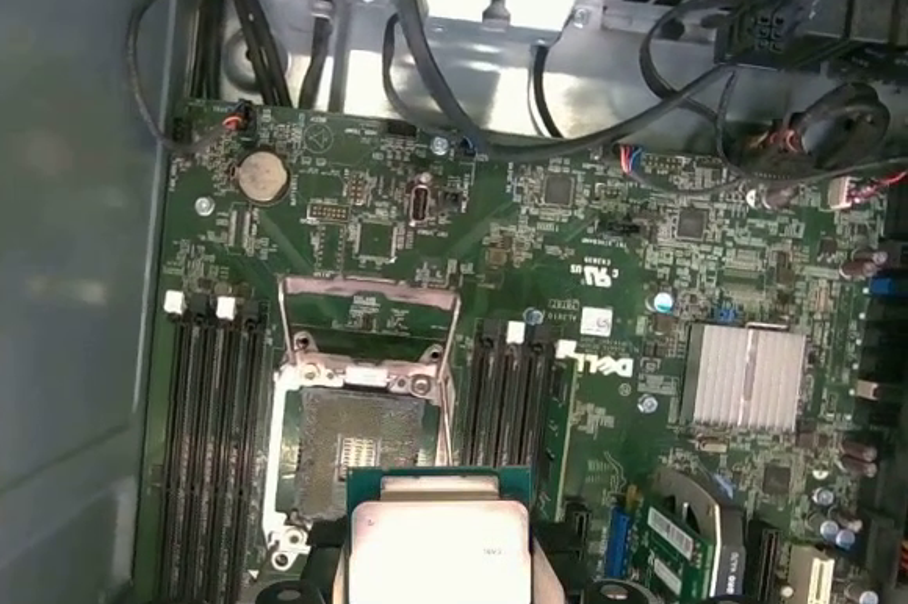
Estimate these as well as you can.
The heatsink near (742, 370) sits 10.1 inches from the camera.
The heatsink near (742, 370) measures 1.9 inches across.
